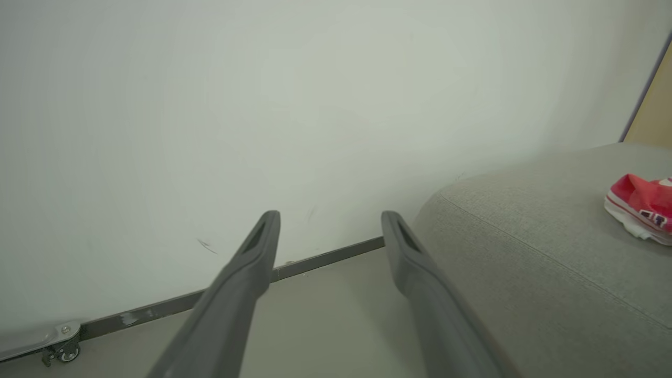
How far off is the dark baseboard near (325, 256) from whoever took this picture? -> roughly 0.804 meters
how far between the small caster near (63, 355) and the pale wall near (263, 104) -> roughly 0.692 meters
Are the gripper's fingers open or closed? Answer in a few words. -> The gripper is open.
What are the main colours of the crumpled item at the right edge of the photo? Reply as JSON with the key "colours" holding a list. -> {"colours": ["red", "white"]}
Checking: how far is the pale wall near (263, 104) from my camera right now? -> roughly 0.546 meters
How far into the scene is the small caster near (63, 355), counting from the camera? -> roughly 0.507 meters
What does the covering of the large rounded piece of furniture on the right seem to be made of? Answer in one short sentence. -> It seems to be covered in woven fabric.
